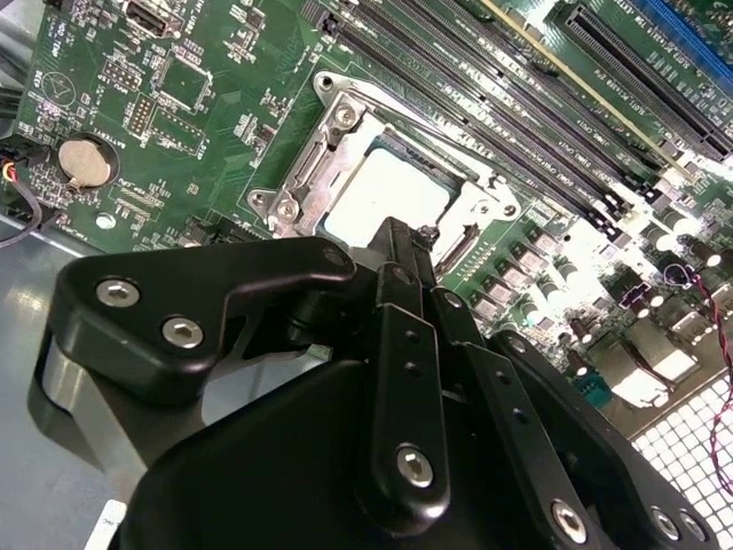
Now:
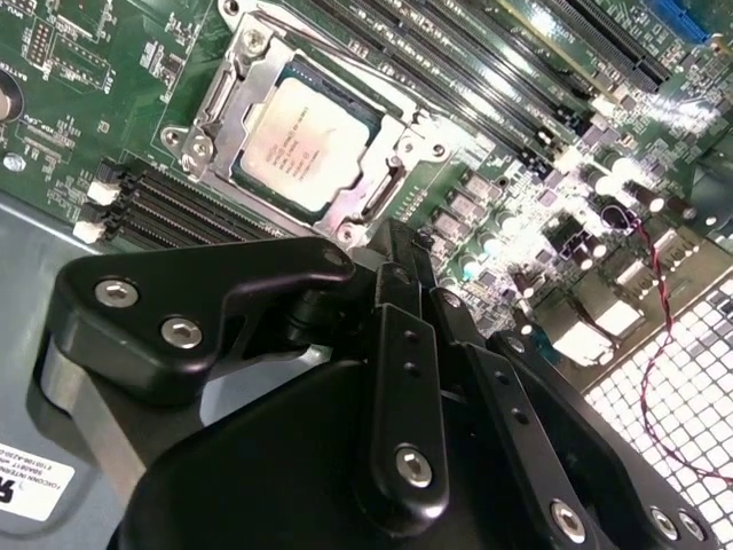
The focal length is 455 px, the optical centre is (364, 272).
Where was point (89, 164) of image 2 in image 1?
[176, 222]
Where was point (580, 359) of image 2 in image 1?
[635, 401]
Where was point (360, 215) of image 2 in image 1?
hidden
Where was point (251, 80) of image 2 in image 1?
[341, 150]
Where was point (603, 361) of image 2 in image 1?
[657, 403]
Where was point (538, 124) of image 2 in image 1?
[605, 187]
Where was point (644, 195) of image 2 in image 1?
[700, 249]
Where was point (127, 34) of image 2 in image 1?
[224, 107]
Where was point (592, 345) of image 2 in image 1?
[648, 389]
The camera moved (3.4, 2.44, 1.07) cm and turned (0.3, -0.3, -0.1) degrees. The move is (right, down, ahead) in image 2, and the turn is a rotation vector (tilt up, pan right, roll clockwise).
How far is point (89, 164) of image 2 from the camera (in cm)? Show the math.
Match in image 1: (176, 222)
Lens distortion: small
Without the rotation = (176, 222) rotated by (-0.3, 0.3, 0.1) degrees = (179, 224)
Shift in x = 179 - 89 = 90 px
Pixels from centre = 179 - 364 = -185 px
Depth = (focal length * move right - pixels from centre * move ahead) / shift = (455 * 3.4 - (-185) * 1.07) / 90 = (1547 - (-197.95)) / 90 = 1744.95 / 90 = 19.4 cm
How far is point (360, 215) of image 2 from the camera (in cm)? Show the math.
Match in image 1: hidden, so can't triangulate
Depth ≈ 19.8 cm
